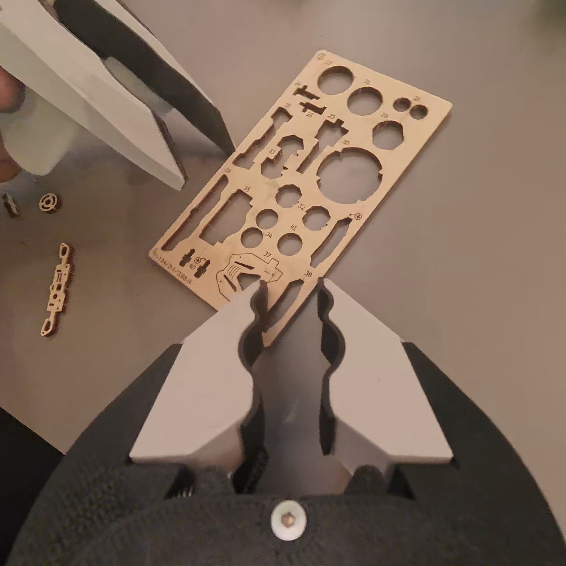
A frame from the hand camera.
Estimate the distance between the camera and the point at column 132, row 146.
~11.9 centimeters
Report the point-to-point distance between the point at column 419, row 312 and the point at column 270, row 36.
~20.7 centimeters
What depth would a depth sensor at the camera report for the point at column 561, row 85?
~16.7 centimeters
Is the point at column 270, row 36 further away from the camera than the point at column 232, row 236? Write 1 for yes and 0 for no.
1
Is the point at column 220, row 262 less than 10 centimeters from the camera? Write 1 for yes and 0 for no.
0
